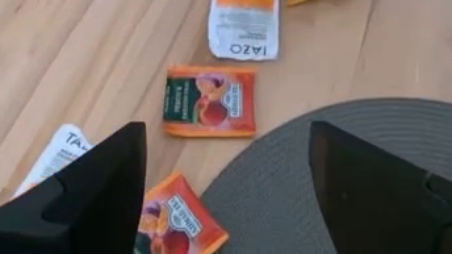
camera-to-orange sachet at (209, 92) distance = 14.2 in
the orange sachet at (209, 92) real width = 2.9 in
